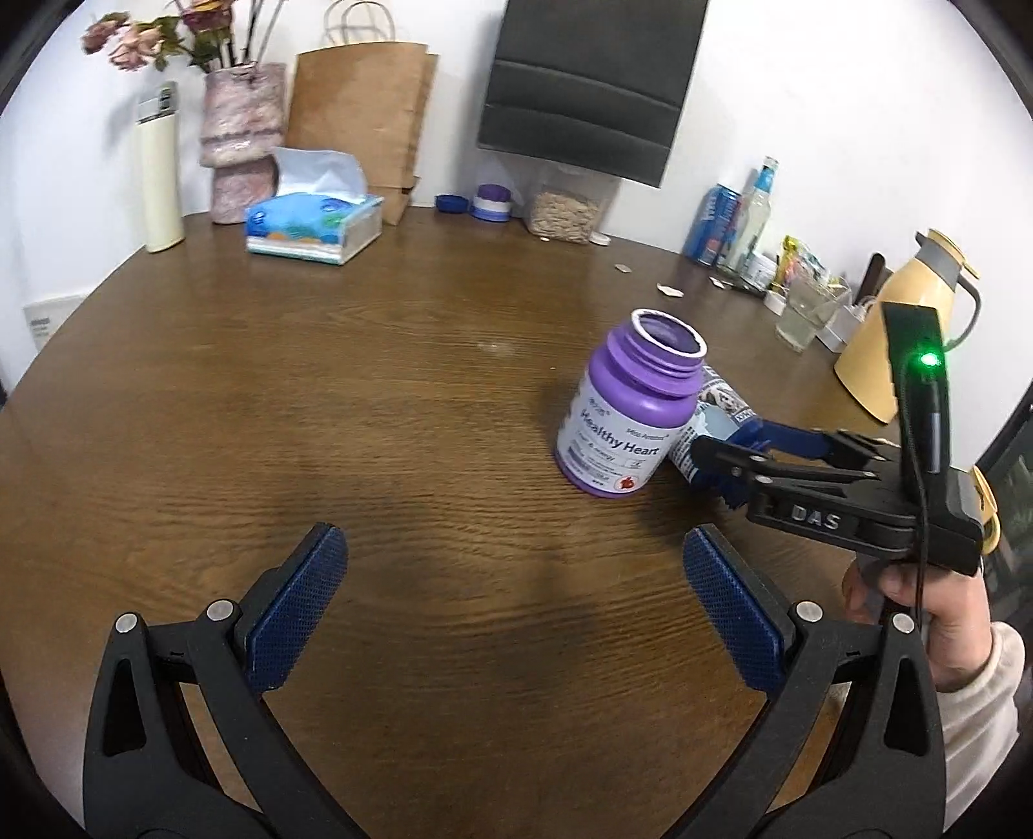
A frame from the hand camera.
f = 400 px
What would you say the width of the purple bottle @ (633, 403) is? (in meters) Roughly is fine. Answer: I'd say 0.06 m.
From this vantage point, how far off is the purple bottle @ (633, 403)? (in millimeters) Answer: 181 mm from the camera.
